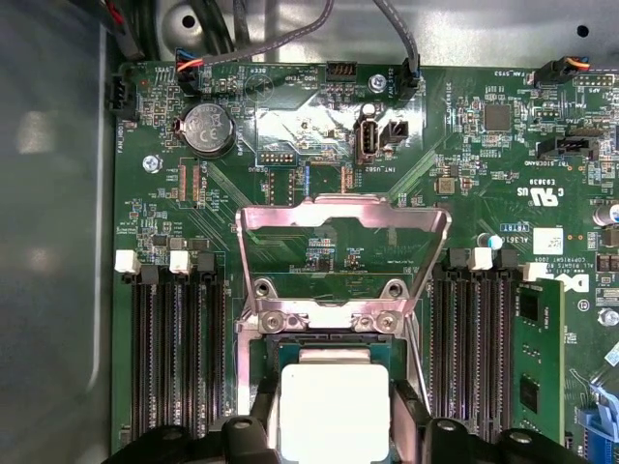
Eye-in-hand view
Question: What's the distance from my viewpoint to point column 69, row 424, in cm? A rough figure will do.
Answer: 14 cm.

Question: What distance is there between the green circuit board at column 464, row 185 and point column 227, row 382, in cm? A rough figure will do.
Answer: 13 cm.

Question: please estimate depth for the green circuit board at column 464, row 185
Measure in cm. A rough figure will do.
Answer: 16 cm.

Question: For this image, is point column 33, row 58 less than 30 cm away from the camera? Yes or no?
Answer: Yes.

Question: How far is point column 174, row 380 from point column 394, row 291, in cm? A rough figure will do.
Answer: 10 cm.

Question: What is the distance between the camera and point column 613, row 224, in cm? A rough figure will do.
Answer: 16 cm.

